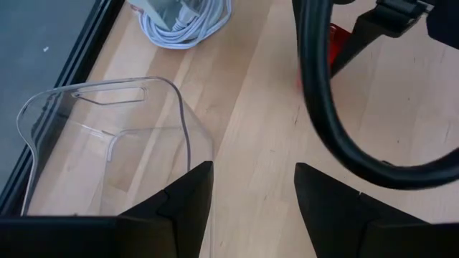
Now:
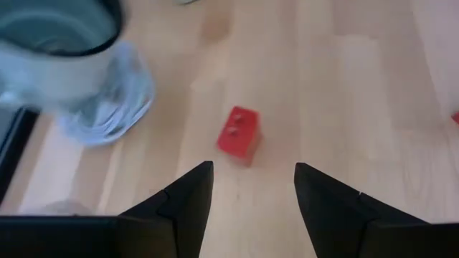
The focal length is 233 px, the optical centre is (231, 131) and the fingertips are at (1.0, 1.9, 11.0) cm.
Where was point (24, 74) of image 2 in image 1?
out of view
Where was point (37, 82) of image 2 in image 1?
out of view
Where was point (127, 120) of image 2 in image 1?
[201, 32]
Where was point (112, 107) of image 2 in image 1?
[192, 13]
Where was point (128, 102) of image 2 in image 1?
[207, 11]
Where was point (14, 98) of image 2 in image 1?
out of view
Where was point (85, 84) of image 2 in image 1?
out of view
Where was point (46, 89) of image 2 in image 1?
out of view
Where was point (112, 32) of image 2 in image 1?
out of view
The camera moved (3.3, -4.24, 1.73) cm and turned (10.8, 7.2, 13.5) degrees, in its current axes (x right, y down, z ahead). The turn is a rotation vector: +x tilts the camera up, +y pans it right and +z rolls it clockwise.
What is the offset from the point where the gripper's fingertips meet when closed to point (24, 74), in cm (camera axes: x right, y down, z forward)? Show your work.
In image 1: out of view, so can't triangulate
Depth ~ 19.3 cm
Right of the camera ~ -17.4 cm
Down from the camera ~ -4.8 cm
Offset = (right, down, depth) - fingertips = (-17.4, -4.8, 19.3) - (1.0, 1.9, 11.0) = (-18.4, -6.7, 8.3) cm
Between the fingers? no
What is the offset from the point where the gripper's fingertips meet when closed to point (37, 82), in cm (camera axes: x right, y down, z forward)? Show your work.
In image 1: out of view, so can't triangulate
Depth ~ 20.1 cm
Right of the camera ~ -17.0 cm
Down from the camera ~ -4.3 cm
Offset = (right, down, depth) - fingertips = (-17.0, -4.3, 20.1) - (1.0, 1.9, 11.0) = (-18.0, -6.2, 9.1) cm
Between the fingers? no
